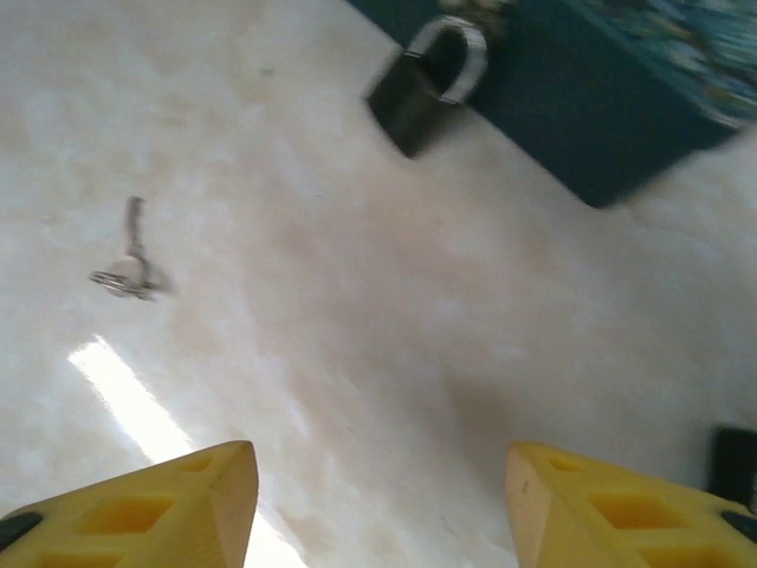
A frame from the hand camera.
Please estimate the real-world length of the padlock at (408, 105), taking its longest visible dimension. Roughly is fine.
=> ~48 mm.
